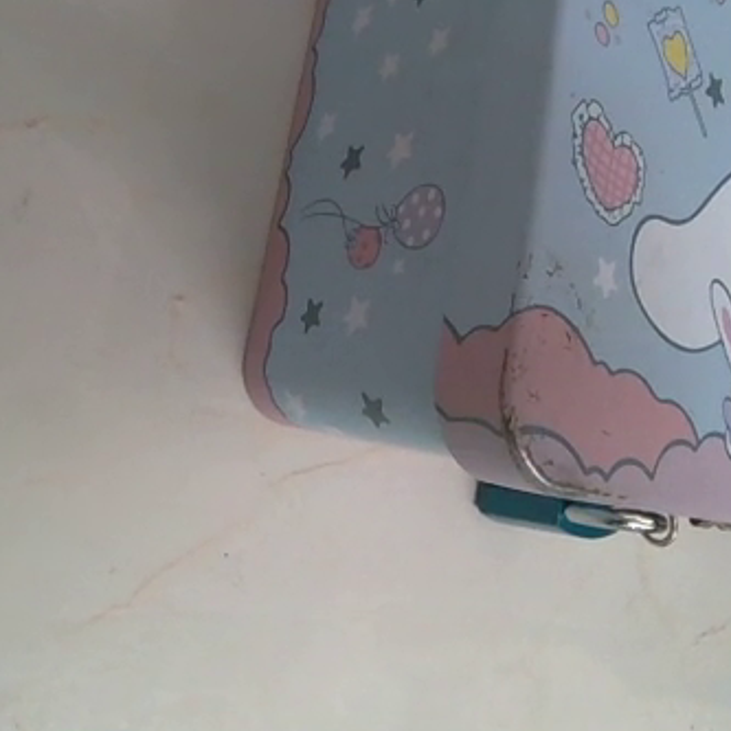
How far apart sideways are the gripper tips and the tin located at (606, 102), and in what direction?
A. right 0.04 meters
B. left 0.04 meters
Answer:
A
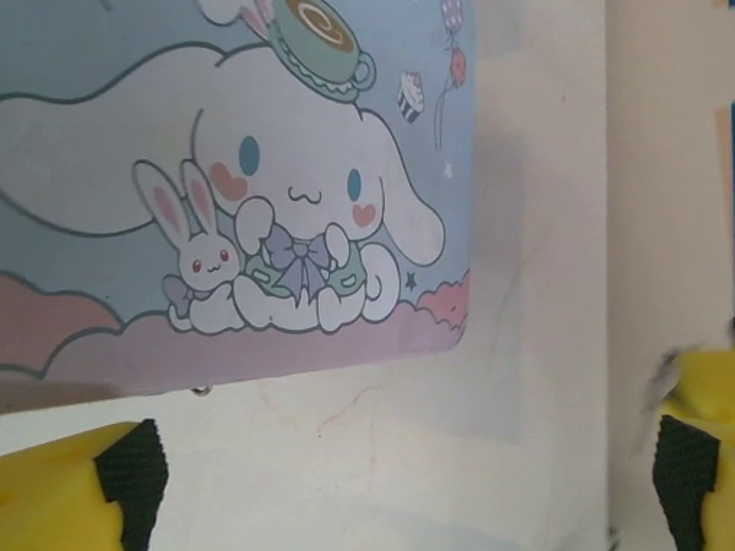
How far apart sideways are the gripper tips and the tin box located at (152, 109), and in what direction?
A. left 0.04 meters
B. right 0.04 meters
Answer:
A
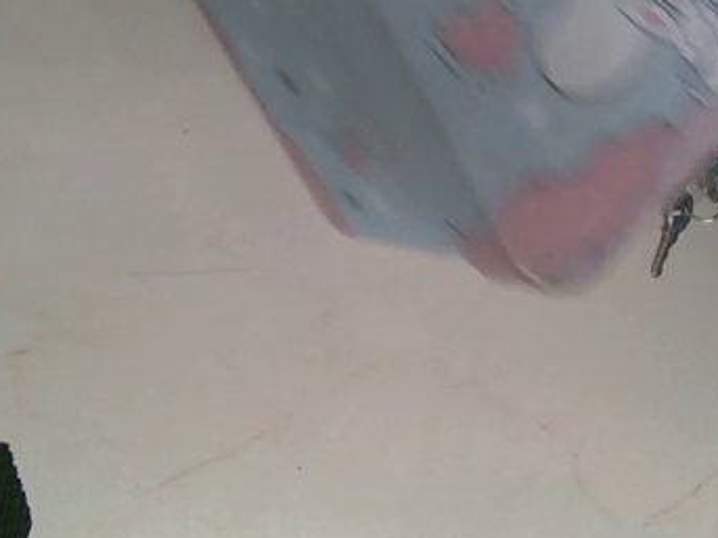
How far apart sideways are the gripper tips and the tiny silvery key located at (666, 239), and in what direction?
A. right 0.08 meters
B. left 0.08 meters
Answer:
A
